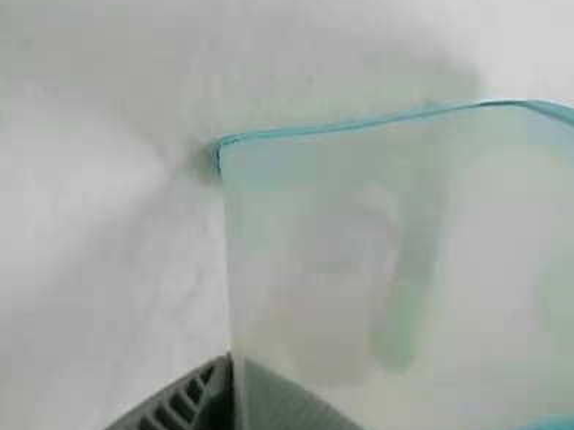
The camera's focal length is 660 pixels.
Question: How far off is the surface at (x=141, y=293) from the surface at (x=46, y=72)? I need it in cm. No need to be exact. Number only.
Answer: 10

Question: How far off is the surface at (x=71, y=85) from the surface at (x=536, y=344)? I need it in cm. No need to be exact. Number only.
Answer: 20

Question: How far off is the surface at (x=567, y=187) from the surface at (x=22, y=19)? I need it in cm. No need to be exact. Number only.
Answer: 22

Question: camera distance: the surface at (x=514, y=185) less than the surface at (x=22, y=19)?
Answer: Yes

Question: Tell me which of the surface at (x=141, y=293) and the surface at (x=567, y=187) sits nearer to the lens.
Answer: surface at (x=567, y=187)

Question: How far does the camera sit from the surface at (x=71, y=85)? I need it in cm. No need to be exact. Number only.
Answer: 28

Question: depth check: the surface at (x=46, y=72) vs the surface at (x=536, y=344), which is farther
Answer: surface at (x=46, y=72)

